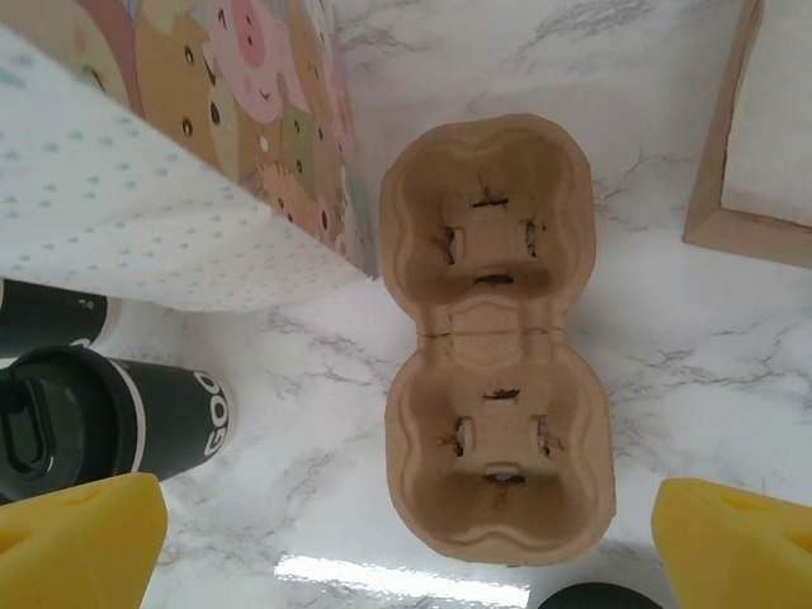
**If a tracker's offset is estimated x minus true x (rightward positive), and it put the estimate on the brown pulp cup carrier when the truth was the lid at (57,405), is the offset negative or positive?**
Positive.

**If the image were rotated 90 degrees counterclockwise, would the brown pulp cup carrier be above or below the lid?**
Above.

